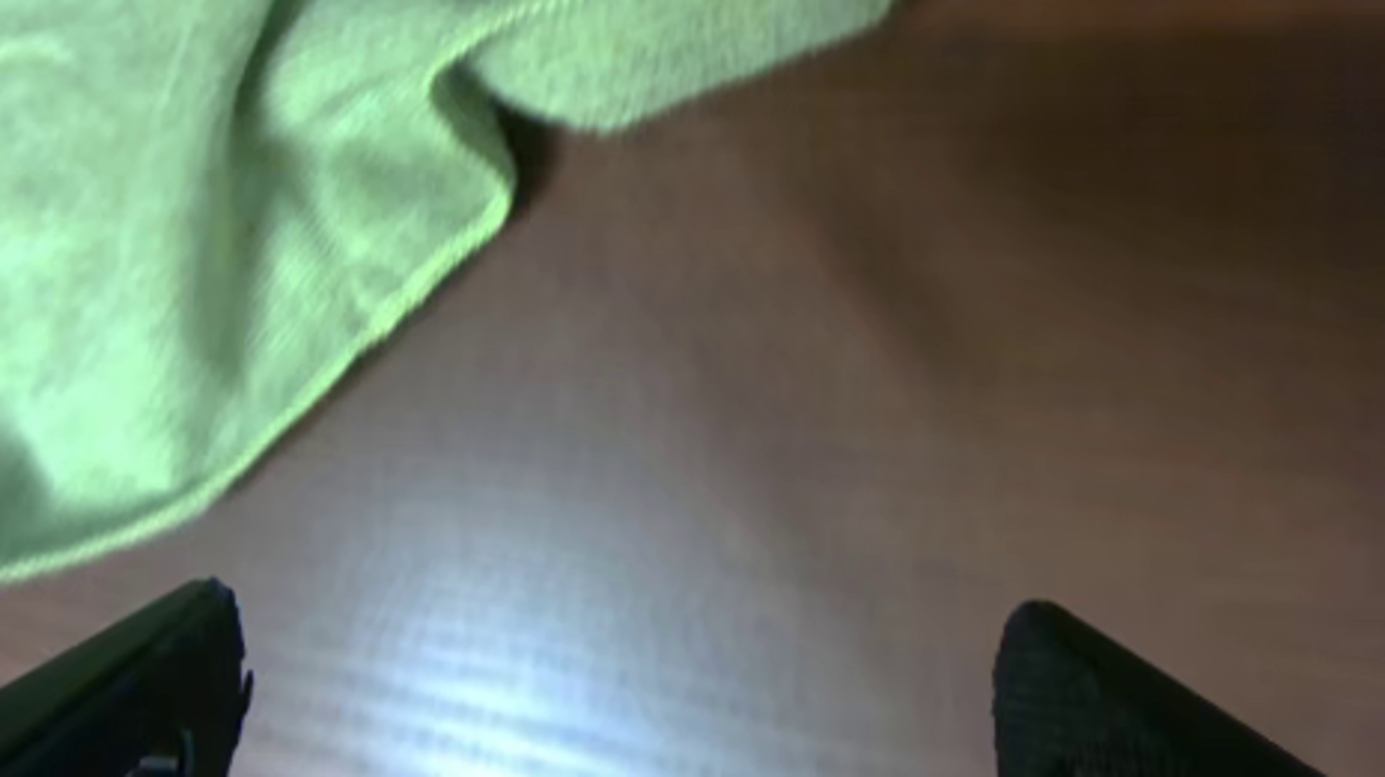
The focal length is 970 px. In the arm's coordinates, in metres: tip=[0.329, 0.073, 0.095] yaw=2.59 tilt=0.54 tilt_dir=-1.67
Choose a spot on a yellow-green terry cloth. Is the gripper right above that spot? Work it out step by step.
Yellow-green terry cloth: at (186, 150)
Going straight down, the gripper lands at: (751, 515)
Gap right in the picture ≈ -0.109 m
Gap up in the picture ≈ 0.074 m
Picture right, in the arm's axes = (cos(yaw), sin(yaw)) = (cos(2.59), sin(2.59)) = (-0.852, 0.524)
Picture up, in the arm's axes = (-sin(yaw), cos(yaw)) = (-0.524, -0.852)
Move = gap right · picture right + gap up · picture up = -0.109 · (-0.852, 0.524) + 0.074 · (-0.524, -0.852) = (0.054, -0.120) m
Goal = tip + move = (0.329, 0.073) + (0.054, -0.120) = (0.383, -0.047) m
Distance to move = √(0.054² + (-0.120)²) = 0.132 m
Lined up (within 0.02 m)? 0.132 ≥ 0.02, so no
